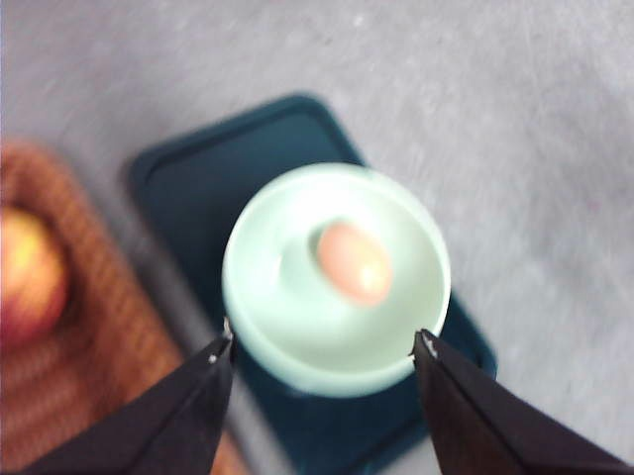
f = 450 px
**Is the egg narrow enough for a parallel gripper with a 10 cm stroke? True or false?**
true

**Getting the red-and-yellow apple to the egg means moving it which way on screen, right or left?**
right

